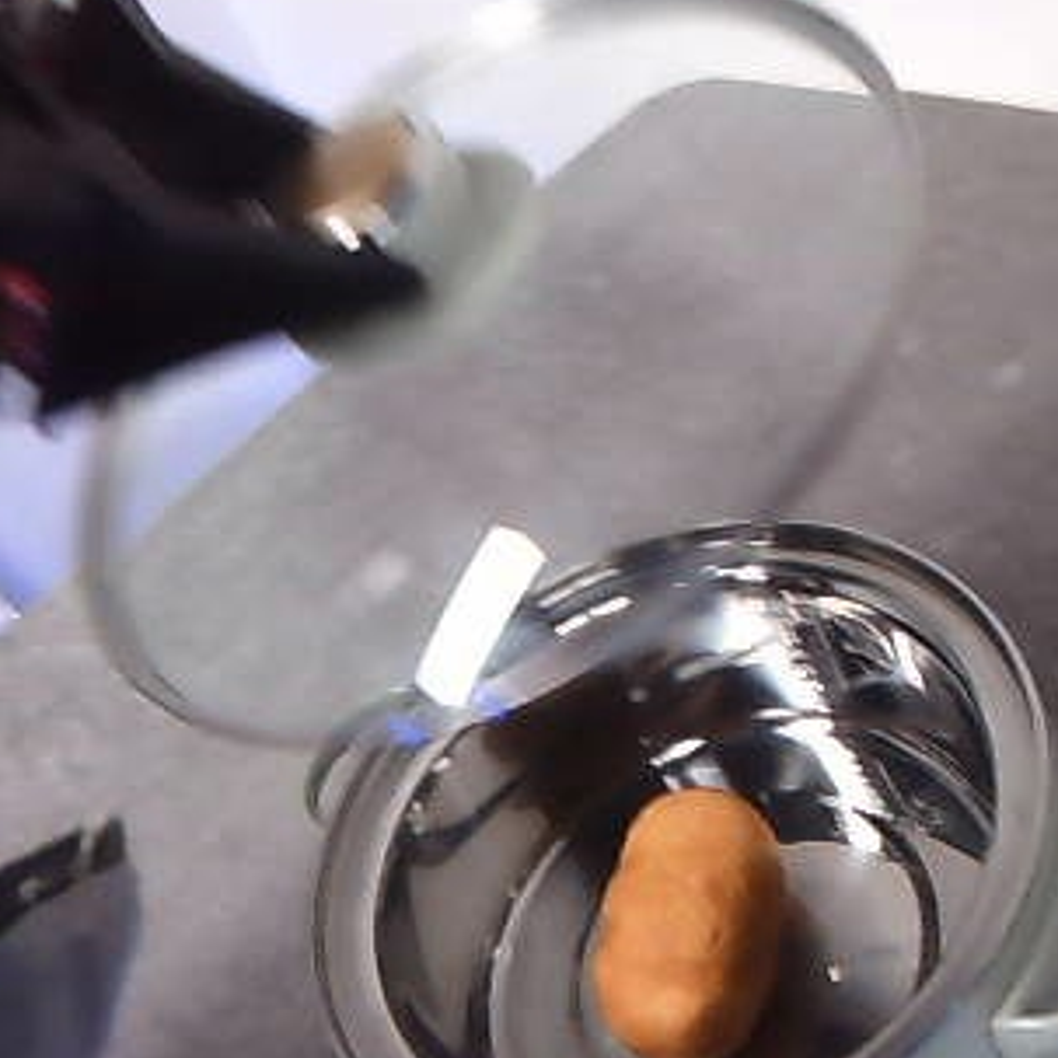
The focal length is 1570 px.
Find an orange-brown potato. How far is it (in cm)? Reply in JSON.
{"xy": [693, 895], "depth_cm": 49.4}
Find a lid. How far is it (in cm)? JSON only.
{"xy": [647, 186], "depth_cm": 101.3}
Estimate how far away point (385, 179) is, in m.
0.385
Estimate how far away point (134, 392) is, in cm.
37.1
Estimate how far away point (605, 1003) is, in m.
0.494
